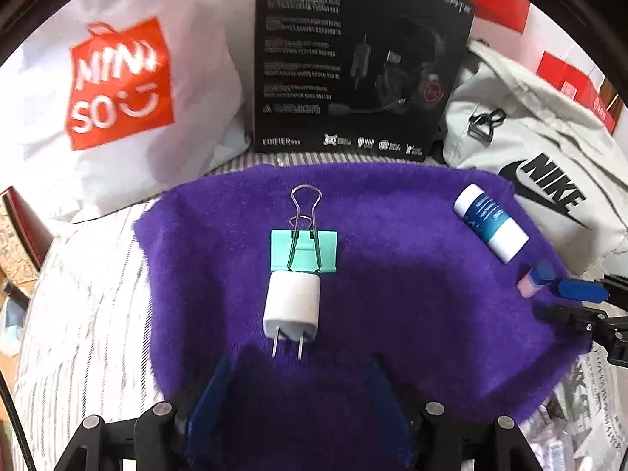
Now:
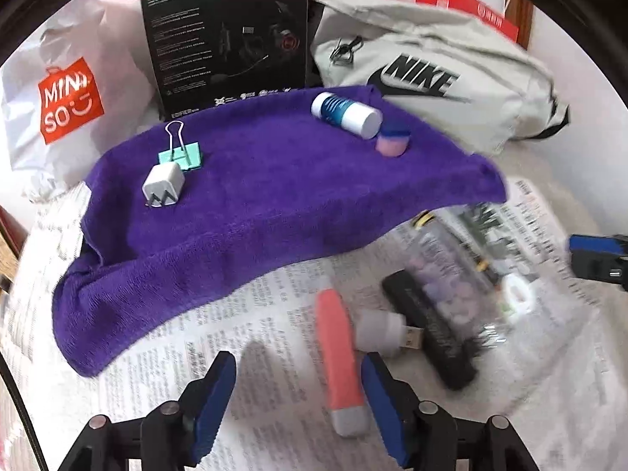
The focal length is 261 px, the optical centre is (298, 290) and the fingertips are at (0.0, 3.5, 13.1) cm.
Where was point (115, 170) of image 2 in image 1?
[191, 233]
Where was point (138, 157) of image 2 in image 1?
[227, 216]
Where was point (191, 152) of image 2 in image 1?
[324, 244]
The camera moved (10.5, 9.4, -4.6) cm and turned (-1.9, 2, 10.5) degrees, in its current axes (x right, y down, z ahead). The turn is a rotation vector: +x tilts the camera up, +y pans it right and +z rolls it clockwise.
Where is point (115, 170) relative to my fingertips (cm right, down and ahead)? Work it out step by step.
Match in image 1: (191, 233)
Lens distortion: too large to triangulate
Estimated depth ≈ 19.5 cm
Right of the camera ≈ -18.6 cm
Down from the camera ≈ -12.1 cm
Offset = (right, down, depth) − fingertips = (-18.6, -12.1, 19.5) − (0.0, 3.5, 13.1) = (-18.6, -15.6, 6.4) cm
Would closing now pinch that exact spot? no
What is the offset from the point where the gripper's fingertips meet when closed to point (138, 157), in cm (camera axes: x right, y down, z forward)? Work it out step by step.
Match in image 1: (227, 216)
Lens distortion: too large to triangulate
Estimated depth ≈ 21.3 cm
Right of the camera ≈ -17.1 cm
Down from the camera ≈ -14.1 cm
Offset = (right, down, depth) − fingertips = (-17.1, -14.1, 21.3) − (0.0, 3.5, 13.1) = (-17.1, -17.6, 8.2) cm
Would closing now pinch that exact spot? no
